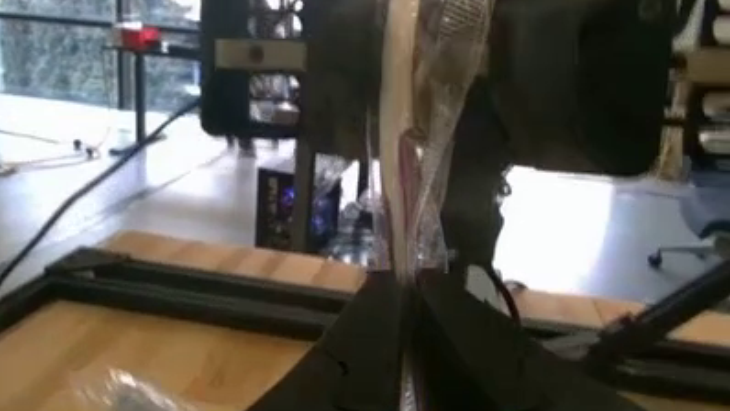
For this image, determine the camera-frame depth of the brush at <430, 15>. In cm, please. 10.8 centimeters
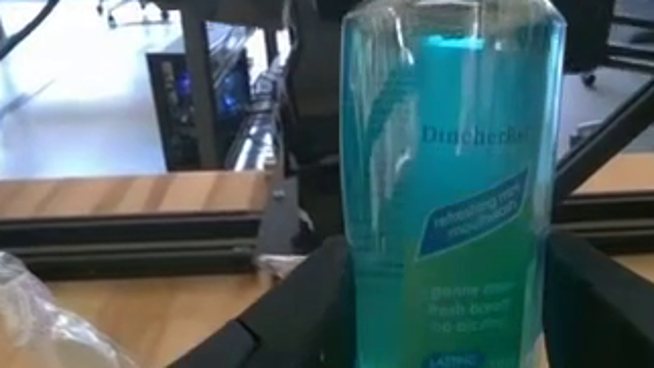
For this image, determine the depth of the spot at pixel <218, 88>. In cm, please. 221.0 centimeters
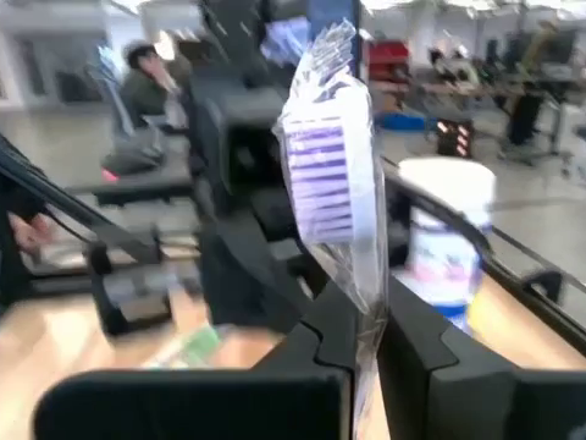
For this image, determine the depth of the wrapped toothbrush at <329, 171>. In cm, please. 7.9 centimeters
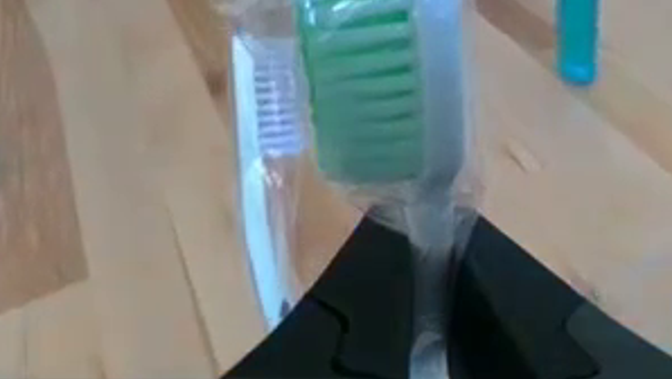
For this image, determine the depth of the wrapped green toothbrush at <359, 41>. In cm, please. 8.1 centimeters
